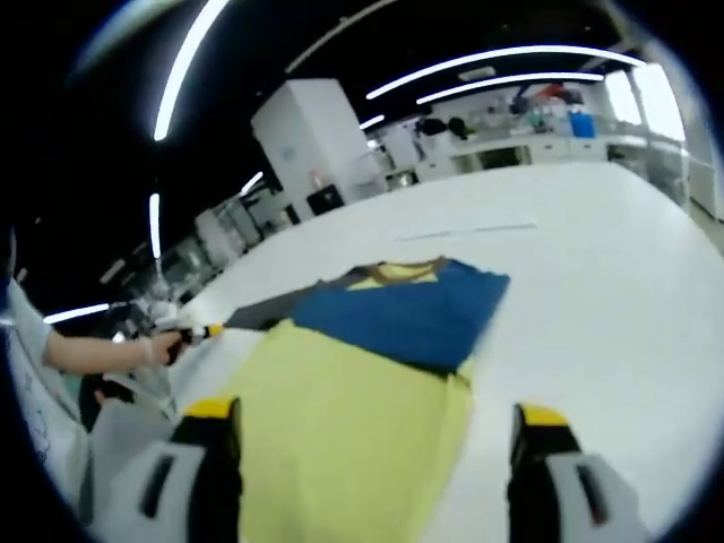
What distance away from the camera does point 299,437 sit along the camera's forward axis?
198 mm

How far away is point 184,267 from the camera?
420.6 centimetres

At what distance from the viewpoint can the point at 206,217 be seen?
177.57 inches

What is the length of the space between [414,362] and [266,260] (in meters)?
0.981

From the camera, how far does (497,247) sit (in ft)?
1.106

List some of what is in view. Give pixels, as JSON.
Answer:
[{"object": "white table", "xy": [611, 259]}]

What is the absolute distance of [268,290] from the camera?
2.071 ft

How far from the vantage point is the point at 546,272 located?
0.794 feet

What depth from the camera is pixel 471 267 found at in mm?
318

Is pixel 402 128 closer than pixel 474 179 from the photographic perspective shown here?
No

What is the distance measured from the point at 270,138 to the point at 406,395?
11.903 feet

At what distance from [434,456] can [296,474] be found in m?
0.125

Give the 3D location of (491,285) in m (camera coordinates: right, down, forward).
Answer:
(0.146, -0.008, 0.264)

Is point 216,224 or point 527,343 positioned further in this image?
point 216,224

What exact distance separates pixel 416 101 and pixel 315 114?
3.824 meters

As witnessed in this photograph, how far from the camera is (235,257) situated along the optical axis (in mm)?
5060

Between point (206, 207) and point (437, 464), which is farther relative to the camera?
point (206, 207)

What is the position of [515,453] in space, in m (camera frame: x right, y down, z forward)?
(0.058, 0.066, 0.067)
